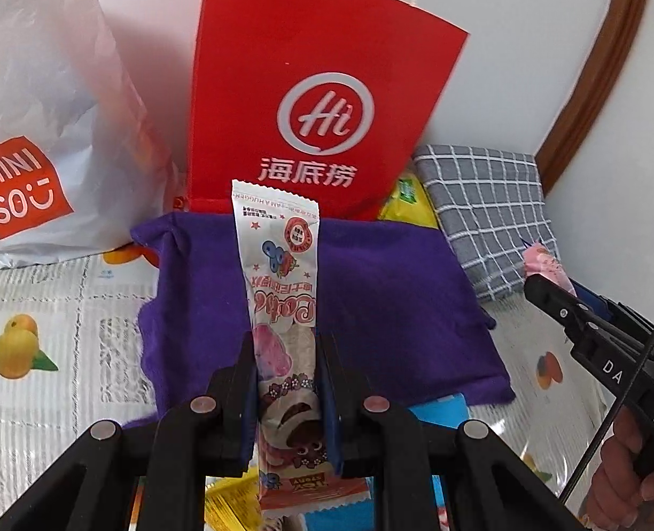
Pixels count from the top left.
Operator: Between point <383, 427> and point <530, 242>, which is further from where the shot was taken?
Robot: point <530, 242>
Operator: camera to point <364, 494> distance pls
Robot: 10.0 cm
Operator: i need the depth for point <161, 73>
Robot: 27.3 cm
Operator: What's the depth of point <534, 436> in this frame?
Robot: 30.6 cm
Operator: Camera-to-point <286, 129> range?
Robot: 26.0 cm
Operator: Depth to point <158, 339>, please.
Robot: 21.8 cm
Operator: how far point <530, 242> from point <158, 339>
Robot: 56.7 cm
